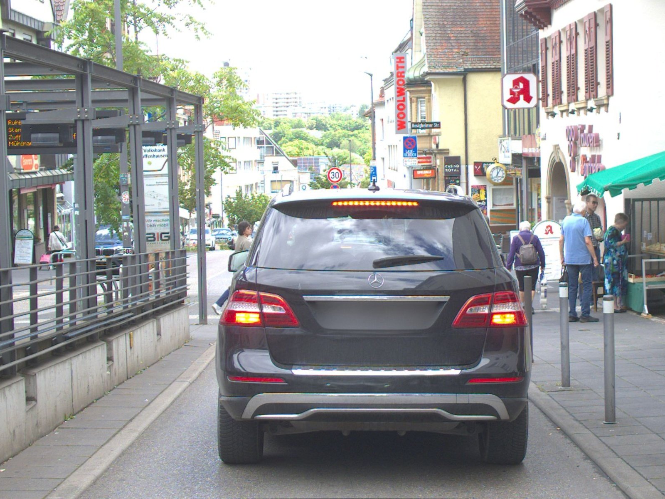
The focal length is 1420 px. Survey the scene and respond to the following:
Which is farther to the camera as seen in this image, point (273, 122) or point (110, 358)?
point (273, 122)

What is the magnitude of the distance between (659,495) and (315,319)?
7.04 feet

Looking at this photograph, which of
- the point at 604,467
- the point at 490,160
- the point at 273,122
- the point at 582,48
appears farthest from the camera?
the point at 490,160

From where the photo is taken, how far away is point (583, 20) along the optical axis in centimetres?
2805

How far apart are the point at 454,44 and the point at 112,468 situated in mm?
51853

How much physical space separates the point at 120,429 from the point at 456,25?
50.9m

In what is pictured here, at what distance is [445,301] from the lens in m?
8.04

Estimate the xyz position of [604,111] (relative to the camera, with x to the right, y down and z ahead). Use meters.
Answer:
(4.85, -2.45, 25.34)

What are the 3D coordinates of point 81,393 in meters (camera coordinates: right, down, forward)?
(-1.92, 1.09, 10.92)

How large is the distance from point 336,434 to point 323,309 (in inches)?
31.2

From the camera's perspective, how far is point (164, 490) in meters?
8.22

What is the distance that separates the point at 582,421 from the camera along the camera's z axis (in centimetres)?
1086

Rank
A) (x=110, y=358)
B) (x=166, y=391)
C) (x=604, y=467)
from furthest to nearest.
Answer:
1. (x=166, y=391)
2. (x=110, y=358)
3. (x=604, y=467)

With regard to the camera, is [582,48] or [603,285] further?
[582,48]

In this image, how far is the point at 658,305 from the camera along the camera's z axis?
20808 millimetres

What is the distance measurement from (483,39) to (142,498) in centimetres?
5308

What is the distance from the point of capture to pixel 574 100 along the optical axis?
2924cm

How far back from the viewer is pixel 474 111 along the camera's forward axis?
58.7 meters

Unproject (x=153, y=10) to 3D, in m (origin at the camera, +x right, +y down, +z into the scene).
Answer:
(-3.21, -4.25, 25.51)

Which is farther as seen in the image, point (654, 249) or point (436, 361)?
point (654, 249)

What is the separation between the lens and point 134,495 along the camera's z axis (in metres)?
8.08

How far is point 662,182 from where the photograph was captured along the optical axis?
20373 mm

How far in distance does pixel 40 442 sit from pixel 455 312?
3.20 metres
